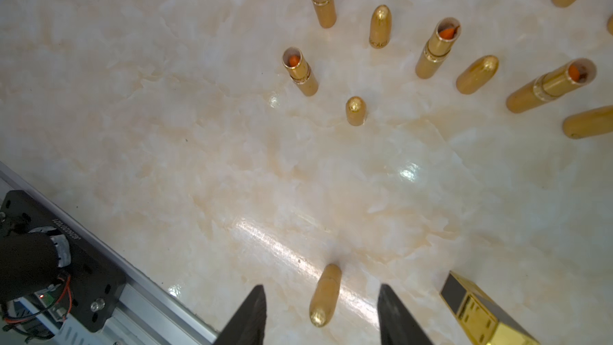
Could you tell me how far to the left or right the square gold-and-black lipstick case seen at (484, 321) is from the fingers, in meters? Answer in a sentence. I need to move sideways to line up with the square gold-and-black lipstick case seen at (484, 321), and the move is 0.102 m right.
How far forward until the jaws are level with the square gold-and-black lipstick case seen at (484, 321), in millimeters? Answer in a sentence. Along the gripper's pointing direction, the square gold-and-black lipstick case seen at (484, 321) lies ahead of the fingertips by 28 mm.
